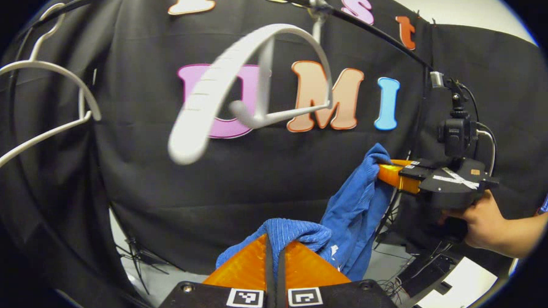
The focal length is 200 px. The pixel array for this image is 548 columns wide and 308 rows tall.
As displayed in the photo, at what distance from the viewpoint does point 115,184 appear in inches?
22.03

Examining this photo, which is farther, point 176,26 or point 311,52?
point 311,52

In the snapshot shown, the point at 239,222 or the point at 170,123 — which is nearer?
the point at 170,123

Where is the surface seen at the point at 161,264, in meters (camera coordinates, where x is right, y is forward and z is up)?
(-0.765, 0.973, -0.867)

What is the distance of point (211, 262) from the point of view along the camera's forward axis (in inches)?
36.45

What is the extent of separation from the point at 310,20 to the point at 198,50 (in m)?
0.446

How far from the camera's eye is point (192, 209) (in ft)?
2.316

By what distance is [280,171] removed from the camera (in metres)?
0.764

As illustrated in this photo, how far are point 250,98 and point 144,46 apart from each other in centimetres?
44.0

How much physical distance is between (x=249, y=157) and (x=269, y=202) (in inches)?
9.98

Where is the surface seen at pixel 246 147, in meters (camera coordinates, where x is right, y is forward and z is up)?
(-0.097, 0.690, 0.024)

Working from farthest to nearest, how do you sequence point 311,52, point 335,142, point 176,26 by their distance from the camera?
point 335,142
point 311,52
point 176,26

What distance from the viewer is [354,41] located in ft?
2.173

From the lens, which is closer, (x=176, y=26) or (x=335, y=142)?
(x=176, y=26)

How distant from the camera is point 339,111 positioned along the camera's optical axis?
2.382ft

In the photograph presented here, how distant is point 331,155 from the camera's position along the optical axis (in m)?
0.794

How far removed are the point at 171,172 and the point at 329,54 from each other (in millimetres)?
777

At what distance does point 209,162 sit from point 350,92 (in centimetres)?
63.1

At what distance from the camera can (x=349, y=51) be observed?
0.670 meters

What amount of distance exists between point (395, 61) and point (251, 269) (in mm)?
1092

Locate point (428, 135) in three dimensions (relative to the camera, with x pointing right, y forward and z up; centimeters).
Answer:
(77.1, 75.5, 10.3)

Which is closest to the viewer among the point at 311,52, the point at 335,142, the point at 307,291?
the point at 307,291

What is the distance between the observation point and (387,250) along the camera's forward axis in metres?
1.010
